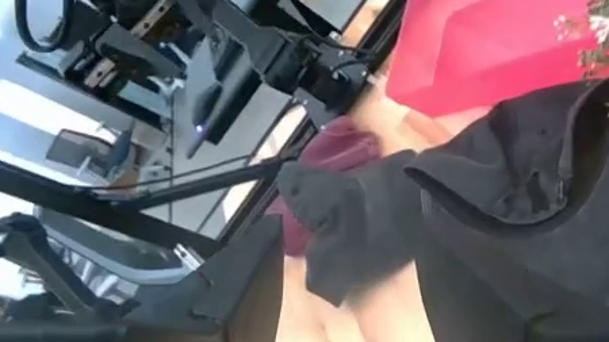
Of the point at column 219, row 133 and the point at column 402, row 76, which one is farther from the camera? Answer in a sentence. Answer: Between the point at column 219, row 133 and the point at column 402, row 76, the one that lies farther from the camera is the point at column 219, row 133.
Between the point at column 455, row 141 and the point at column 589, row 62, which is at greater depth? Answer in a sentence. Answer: Out of the point at column 455, row 141 and the point at column 589, row 62, the one further from the camera is the point at column 455, row 141.
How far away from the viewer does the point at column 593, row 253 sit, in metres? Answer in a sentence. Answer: The depth of the point at column 593, row 253 is 0.322 metres.
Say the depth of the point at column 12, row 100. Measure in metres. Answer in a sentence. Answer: The point at column 12, row 100 is at a depth of 4.779 metres.
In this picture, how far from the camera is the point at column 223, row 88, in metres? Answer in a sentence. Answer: The point at column 223, row 88 sits 1.102 metres from the camera.
